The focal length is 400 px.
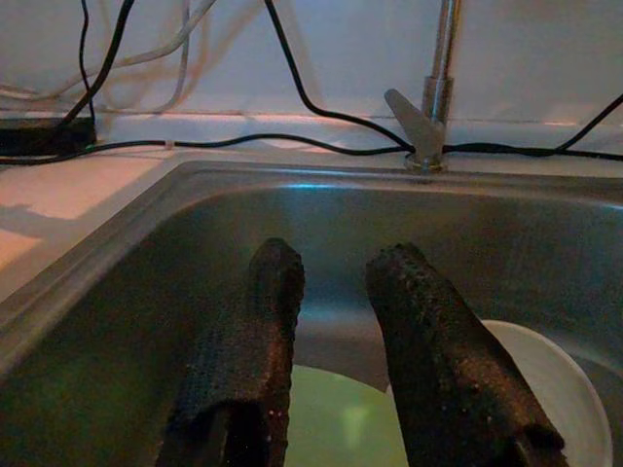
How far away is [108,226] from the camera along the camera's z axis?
307 millimetres

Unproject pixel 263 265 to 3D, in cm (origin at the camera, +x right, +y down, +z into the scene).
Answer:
(-1.0, 0.8, 8.4)

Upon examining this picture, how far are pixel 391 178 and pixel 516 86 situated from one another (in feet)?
0.545

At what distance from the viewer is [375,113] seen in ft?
1.408

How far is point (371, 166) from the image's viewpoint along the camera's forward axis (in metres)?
0.415

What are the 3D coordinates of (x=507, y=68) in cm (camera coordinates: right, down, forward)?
(20.0, -16.2, 39.6)

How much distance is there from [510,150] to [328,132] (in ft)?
0.657

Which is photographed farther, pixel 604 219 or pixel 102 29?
pixel 102 29

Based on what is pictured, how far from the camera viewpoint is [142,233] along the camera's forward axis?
0.998 feet

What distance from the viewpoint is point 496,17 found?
0.372 m

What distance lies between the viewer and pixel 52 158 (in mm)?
438

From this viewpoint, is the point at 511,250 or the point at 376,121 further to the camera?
the point at 376,121

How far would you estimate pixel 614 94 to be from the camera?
15.55 inches

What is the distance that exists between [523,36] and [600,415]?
335mm

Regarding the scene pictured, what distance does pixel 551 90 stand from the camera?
1.317 ft

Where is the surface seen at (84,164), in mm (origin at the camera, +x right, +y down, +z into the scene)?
(-253, -69, 430)

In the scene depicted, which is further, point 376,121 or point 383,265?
point 376,121

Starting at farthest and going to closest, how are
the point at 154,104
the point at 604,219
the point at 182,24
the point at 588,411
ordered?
the point at 154,104 > the point at 182,24 > the point at 604,219 > the point at 588,411

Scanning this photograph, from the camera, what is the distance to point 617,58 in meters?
0.378

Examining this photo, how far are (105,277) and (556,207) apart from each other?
0.378m

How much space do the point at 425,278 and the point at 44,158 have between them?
1.660ft

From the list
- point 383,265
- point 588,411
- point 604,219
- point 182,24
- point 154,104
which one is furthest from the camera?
point 154,104

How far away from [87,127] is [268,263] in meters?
0.473
